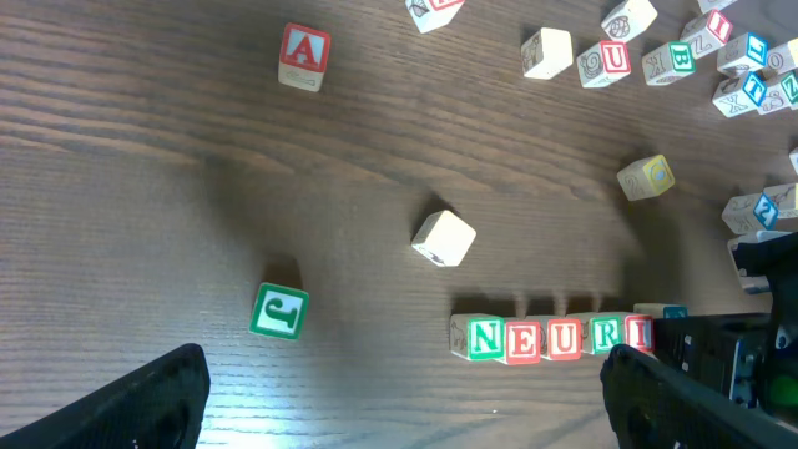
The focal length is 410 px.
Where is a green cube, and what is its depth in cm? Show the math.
Location: (281, 304)
Edges: (274, 335), (286, 287)
Apparent size = sqrt((286 - 274)^2 + (335 - 287)^2) = 49 px
Actual size: about 3.0 cm
Depth = focal length * actual size / apparent size = 410 * 3.0 / 49 = 25.1 cm
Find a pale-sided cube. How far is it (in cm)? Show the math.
Location: (546, 50)
Edges: (547, 28), (547, 79)
Apparent size = 79 - 28 = 51 px
Actual size: about 4.1 cm
Depth = focal length * actual size / apparent size = 410 * 4.1 / 51 = 33.0 cm
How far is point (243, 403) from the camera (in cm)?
26.3
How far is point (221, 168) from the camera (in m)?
0.27
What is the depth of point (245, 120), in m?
0.28
